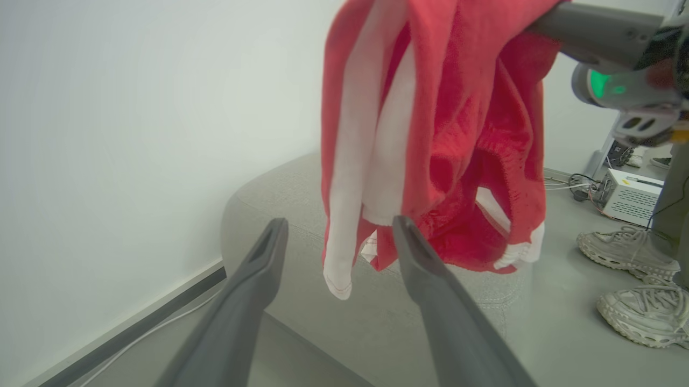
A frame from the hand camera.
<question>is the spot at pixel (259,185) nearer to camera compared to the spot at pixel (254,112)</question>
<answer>Yes</answer>
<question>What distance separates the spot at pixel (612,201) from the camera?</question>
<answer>~40.9 inches</answer>
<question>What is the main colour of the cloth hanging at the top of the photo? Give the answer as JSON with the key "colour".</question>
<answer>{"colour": "red"}</answer>
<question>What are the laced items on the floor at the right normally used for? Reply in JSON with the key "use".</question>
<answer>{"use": "wearing on the feet"}</answer>
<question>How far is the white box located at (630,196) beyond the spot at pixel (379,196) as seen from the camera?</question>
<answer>~33.9 inches</answer>
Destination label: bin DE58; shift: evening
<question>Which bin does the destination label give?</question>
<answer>The destination label gives bin DE58.</answer>
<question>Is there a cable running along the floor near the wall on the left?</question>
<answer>Yes, a pale cable runs along the floor near the left wall.</answer>
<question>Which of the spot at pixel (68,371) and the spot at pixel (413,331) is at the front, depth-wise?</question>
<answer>The spot at pixel (413,331)</answer>
